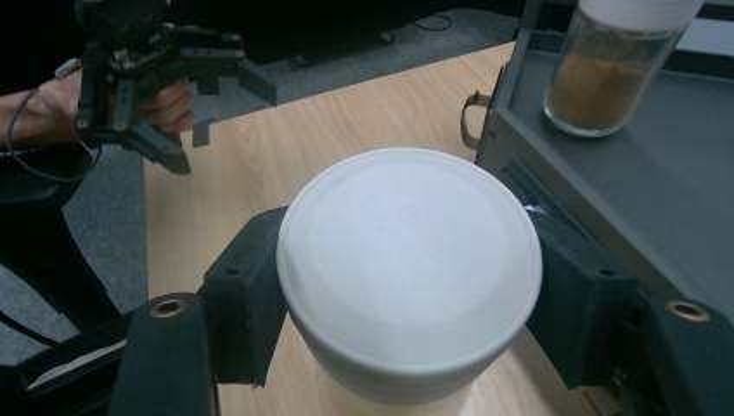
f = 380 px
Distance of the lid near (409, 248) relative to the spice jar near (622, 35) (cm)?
about 23.9 cm
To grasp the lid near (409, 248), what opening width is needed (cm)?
about 5.7 cm
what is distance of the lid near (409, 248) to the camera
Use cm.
about 8.3 cm
